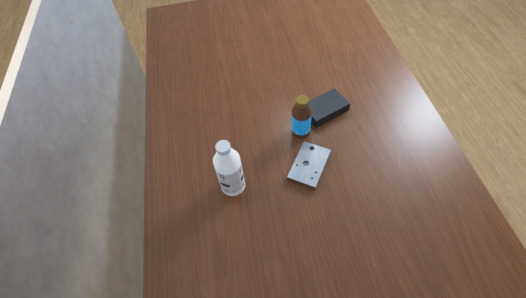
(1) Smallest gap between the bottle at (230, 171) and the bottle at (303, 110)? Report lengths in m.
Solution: Approx. 0.176 metres
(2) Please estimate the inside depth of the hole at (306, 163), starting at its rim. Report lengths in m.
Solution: Approx. 0.007 metres
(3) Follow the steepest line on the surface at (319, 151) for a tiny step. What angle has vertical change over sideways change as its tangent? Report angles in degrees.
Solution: Approx. 0 deg
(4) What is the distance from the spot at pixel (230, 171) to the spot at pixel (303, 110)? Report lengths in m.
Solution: Approx. 0.232 metres
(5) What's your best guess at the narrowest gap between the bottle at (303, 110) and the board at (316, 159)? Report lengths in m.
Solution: Approx. 0.019 metres
